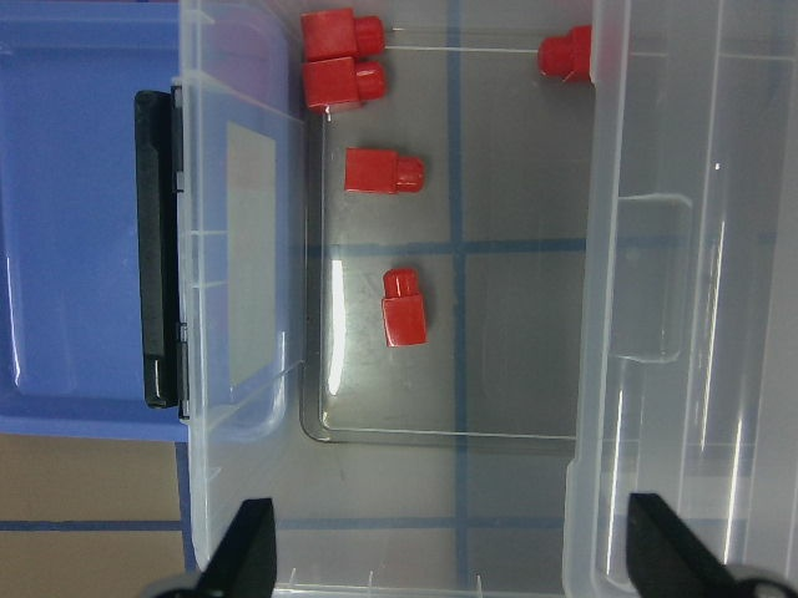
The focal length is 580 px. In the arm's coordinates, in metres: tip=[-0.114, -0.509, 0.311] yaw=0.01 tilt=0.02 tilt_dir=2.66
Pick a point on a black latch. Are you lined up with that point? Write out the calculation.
Black latch: at (158, 111)
Spot straight below the gripper: (429, 340)
Gap right in the picture ~ -0.144 m
Gap up in the picture ~ 0.146 m
Picture right, in the arm's axes = (cos(yaw), sin(yaw)) = (cos(0.01), sin(0.01)) = (1.000, 0.010)
Picture up, in the arm's axes = (-sin(yaw), cos(yaw)) = (-0.010, 1.000)
Move = gap right * picture right + gap up * picture up = -0.144 * (1.000, 0.010) + 0.146 * (-0.010, 1.000) = (-0.145, 0.145) m
Goal = tip + move = (-0.114, -0.509) + (-0.145, 0.145) = (-0.259, -0.364) m
Length of the move = sqrt((-0.145)**2 + 0.145**2) = 0.205 m
Lined up (within 0.02 m)? 0.205 >= 0.02, so no
